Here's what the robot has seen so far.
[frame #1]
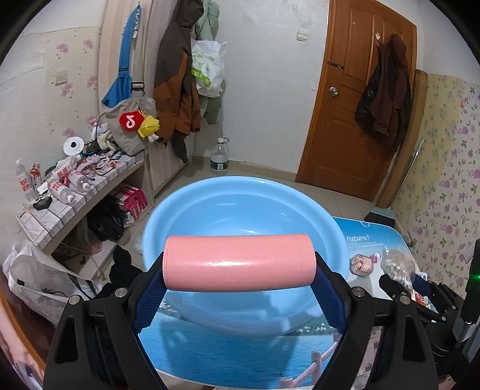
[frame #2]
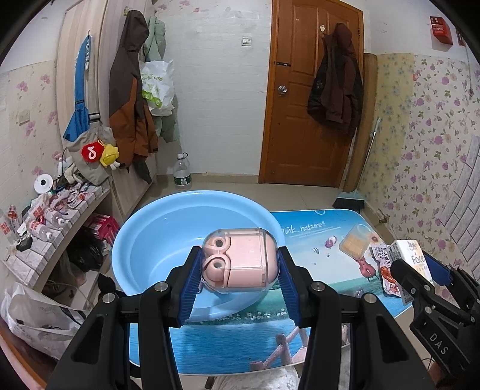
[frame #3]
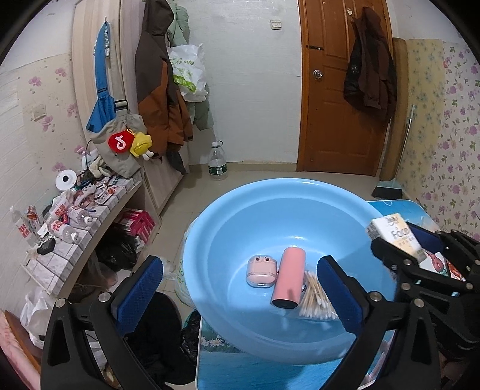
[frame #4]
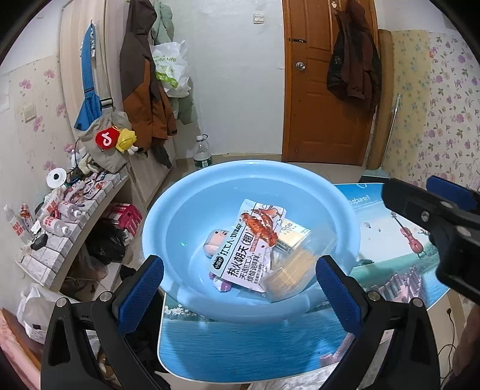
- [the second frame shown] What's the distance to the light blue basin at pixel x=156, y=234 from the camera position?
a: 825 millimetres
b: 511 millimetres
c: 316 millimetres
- c
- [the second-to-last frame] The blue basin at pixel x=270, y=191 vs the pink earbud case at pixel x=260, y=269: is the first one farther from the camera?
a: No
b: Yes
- b
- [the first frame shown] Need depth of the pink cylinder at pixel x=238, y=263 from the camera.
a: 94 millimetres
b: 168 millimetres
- a
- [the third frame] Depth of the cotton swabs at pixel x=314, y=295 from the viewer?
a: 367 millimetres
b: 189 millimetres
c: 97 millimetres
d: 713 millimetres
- b
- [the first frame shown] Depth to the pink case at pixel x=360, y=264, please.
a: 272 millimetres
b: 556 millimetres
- a
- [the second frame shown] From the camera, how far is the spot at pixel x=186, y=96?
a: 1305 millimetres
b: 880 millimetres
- a
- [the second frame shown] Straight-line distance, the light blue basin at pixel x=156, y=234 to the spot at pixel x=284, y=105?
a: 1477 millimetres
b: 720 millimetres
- a
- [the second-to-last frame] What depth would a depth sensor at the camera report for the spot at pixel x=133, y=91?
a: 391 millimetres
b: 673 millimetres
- b
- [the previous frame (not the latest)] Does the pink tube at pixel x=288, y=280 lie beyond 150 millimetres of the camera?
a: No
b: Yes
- b
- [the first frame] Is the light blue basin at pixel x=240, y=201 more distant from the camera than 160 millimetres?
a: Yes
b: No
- a
